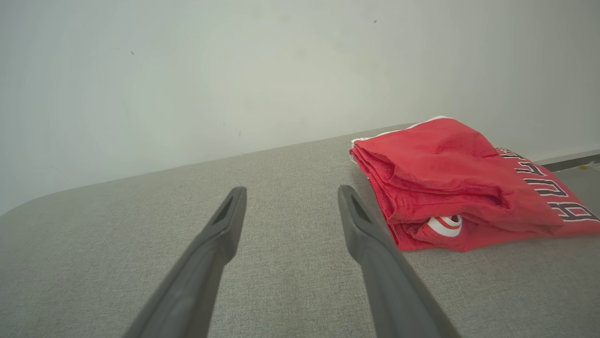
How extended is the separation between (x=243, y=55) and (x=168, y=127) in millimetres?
282

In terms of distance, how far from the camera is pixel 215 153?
66.0 cm

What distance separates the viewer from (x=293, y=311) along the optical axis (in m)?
0.198

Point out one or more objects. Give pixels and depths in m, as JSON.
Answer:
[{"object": "garment", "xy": [449, 183], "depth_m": 0.191}]

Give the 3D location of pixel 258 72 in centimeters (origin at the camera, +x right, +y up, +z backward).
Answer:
(-10.4, 28.1, -55.6)

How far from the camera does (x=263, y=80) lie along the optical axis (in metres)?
0.567

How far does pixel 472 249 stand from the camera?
0.690ft

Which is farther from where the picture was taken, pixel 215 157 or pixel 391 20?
pixel 215 157

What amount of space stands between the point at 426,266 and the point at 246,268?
17.6cm

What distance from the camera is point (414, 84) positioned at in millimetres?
584

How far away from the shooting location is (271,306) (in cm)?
20.4

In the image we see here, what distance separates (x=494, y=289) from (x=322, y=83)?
53.5cm

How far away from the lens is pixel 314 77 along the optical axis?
1.861ft

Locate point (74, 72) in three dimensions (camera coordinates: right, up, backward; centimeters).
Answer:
(-55.9, 28.2, -53.1)

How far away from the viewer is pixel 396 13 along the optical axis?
0.503 metres

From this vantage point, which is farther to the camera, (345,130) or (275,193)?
(345,130)

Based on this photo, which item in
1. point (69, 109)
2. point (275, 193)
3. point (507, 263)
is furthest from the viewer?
point (69, 109)

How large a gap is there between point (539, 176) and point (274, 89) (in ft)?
1.733
